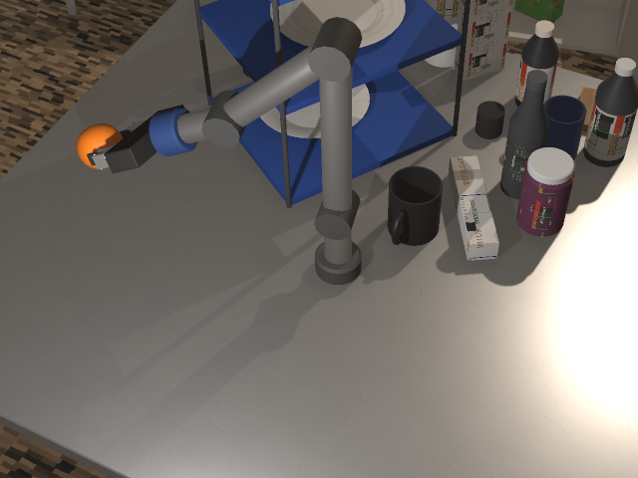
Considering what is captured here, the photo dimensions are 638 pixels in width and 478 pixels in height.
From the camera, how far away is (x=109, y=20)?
3.224 metres

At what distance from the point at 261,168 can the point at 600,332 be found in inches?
23.81

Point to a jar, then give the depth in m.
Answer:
(545,191), 1.553 m

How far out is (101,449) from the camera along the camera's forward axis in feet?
4.617

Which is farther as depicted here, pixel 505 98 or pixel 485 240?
pixel 505 98

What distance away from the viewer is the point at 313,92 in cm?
155.7

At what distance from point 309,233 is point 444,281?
8.93 inches

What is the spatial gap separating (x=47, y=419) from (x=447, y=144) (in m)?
0.791

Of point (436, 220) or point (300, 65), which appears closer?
point (300, 65)

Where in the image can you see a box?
[473,208]

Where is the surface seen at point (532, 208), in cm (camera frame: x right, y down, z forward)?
(32.4, -4.6, 159.0)

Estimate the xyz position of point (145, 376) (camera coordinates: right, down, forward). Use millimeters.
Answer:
(-246, 195, 1482)

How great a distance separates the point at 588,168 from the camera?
1.730m

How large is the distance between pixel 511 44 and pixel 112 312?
6.238 feet

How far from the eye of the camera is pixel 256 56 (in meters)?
1.615

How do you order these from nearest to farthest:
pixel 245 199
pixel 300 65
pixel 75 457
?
pixel 300 65
pixel 75 457
pixel 245 199

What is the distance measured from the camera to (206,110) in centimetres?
142.9

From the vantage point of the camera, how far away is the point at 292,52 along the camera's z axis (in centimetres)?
162.0

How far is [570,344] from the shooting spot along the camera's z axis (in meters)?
1.501
